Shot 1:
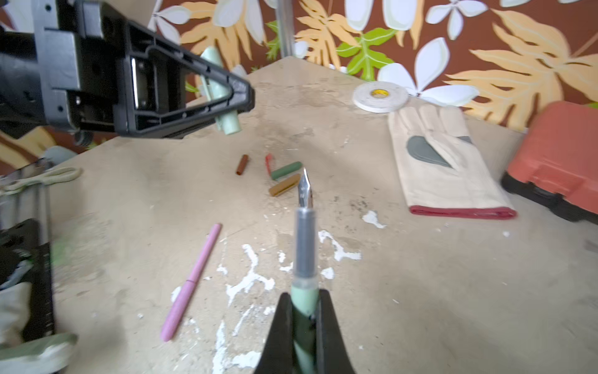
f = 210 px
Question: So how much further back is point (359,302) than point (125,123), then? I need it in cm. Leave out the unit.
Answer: 10.3

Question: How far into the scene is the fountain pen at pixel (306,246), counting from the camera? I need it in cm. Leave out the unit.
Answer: 8.4

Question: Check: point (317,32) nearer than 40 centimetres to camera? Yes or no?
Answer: No

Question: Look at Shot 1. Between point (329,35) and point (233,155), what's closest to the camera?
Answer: point (233,155)

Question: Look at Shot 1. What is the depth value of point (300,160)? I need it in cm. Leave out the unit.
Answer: 38.8

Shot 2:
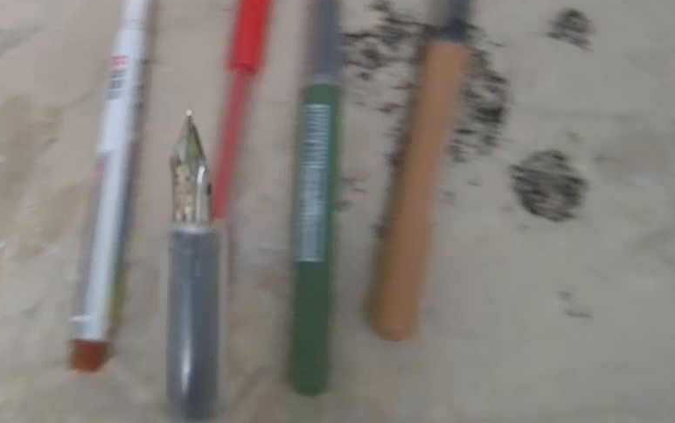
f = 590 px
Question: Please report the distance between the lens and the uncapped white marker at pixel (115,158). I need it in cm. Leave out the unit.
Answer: 16.5

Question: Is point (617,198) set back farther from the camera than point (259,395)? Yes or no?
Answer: Yes

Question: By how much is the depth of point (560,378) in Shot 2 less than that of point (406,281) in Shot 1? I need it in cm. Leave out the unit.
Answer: 7.5

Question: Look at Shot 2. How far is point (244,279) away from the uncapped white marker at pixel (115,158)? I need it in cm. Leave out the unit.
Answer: 5.0

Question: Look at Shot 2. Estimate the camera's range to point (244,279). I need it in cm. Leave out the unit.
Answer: 16.6

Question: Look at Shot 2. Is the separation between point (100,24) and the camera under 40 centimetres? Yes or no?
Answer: Yes

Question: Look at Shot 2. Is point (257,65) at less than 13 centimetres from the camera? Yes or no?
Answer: No

